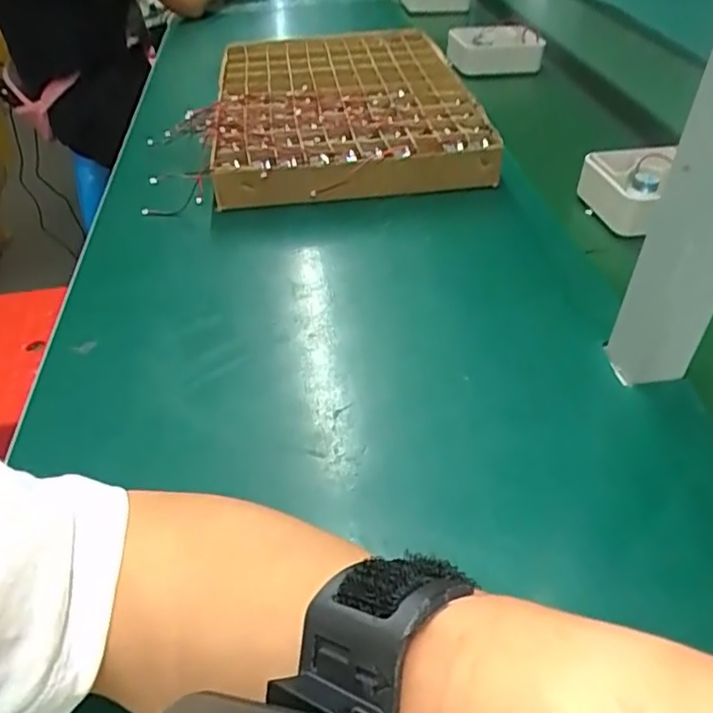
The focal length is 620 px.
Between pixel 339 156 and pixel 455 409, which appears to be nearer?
pixel 455 409

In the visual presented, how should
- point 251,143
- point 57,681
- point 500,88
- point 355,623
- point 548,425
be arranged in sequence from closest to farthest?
point 355,623 → point 57,681 → point 548,425 → point 251,143 → point 500,88

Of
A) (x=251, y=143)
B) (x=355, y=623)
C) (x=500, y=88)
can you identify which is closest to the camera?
(x=355, y=623)

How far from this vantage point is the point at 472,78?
2.988 ft

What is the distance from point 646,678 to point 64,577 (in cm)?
18.2

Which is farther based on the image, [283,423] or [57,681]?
[283,423]

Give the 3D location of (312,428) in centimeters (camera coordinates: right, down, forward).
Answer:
(-2.8, 4.6, 39.8)

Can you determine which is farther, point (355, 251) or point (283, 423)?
point (355, 251)

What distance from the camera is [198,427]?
41.0 centimetres

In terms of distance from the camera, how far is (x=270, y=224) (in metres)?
0.617

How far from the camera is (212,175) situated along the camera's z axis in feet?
1.933

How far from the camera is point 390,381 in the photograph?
43.0 cm

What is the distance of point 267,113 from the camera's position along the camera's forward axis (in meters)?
0.682

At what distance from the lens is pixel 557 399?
0.412 m

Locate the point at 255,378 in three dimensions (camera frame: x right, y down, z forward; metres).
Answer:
(-0.070, 0.016, 0.435)

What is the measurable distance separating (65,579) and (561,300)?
0.389m

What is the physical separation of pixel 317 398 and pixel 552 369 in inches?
6.40

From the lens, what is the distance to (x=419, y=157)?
60.0 cm

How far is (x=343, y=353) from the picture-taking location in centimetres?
45.7

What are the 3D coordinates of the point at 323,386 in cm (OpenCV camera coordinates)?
(-2.2, 2.1, 42.4)

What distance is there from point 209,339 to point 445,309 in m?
0.180

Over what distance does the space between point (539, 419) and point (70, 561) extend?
288mm

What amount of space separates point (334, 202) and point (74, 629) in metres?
0.482
